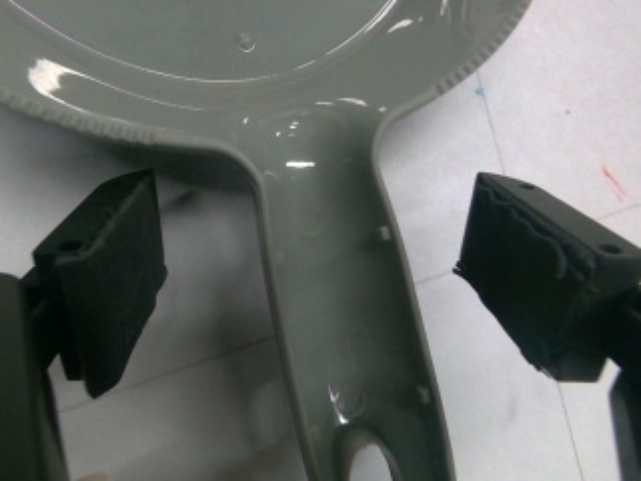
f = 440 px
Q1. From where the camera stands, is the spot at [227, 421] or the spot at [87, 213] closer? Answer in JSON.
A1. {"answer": "spot at [87, 213]"}

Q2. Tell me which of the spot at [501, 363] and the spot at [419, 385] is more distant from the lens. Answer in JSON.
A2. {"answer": "spot at [501, 363]"}

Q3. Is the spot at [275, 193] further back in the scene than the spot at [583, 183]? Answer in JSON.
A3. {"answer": false}

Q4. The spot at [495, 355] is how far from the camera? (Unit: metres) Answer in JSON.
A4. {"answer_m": 0.136}

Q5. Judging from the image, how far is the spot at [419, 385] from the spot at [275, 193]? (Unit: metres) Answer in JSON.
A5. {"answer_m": 0.049}

